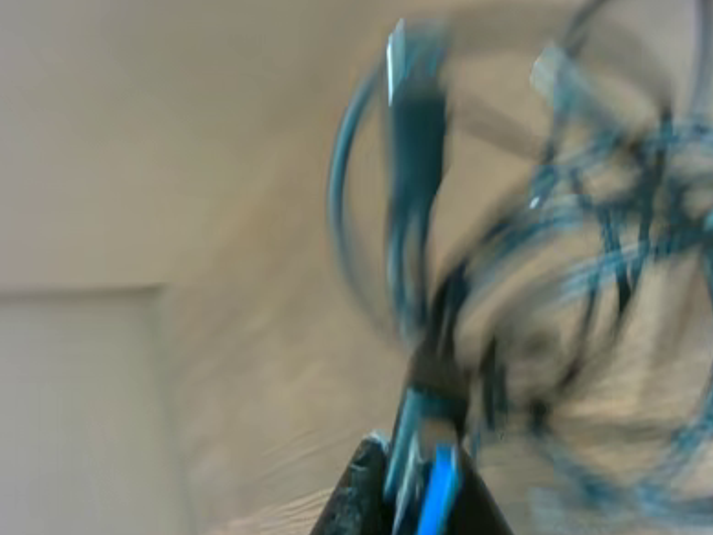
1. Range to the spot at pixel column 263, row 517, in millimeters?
around 735 mm
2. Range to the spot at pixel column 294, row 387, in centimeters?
around 66.4 cm
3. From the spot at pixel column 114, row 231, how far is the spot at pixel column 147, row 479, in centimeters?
around 39.3 cm
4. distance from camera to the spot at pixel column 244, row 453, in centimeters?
around 77.1 cm
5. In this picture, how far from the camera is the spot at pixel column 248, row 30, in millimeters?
around 528 mm
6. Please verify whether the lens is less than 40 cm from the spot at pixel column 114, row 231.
no
